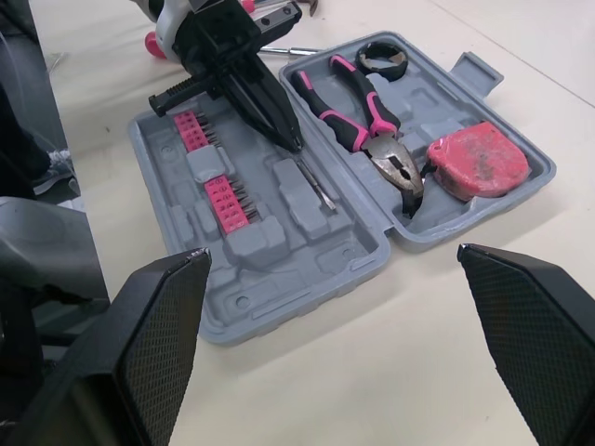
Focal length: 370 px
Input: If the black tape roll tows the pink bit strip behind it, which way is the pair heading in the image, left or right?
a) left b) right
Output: b
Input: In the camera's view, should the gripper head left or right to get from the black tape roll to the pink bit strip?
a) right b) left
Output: b
